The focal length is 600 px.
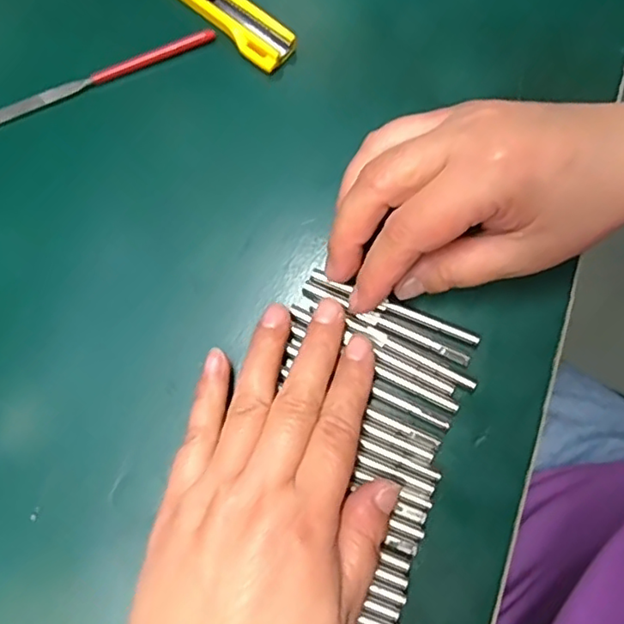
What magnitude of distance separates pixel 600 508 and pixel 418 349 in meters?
0.19

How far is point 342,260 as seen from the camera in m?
0.25

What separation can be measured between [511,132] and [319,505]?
0.496ft

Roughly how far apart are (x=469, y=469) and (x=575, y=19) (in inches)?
9.59

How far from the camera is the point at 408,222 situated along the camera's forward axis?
22.5 cm

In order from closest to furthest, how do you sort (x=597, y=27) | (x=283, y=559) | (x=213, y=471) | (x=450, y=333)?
(x=283, y=559)
(x=213, y=471)
(x=450, y=333)
(x=597, y=27)

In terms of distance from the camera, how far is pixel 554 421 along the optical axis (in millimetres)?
437

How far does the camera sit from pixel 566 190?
0.22m

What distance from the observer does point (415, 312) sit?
26.4 cm

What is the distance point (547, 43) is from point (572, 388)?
0.25 metres

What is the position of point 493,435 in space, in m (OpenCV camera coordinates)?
(0.077, 0.053, 0.254)

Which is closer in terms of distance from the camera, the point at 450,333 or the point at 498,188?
the point at 498,188

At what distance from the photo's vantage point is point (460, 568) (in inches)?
9.44

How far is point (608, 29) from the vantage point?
311 mm

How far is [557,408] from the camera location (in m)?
0.44

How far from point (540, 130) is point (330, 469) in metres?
0.15

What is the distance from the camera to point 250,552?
0.20m

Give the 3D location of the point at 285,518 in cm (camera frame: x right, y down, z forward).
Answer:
(-0.9, 7.3, 21.0)

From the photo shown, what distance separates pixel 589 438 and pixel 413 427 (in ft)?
0.74

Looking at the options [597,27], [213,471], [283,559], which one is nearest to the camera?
[283,559]

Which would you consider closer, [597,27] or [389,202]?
[389,202]

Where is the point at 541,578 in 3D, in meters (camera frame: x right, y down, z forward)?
(0.128, 0.149, 0.332)
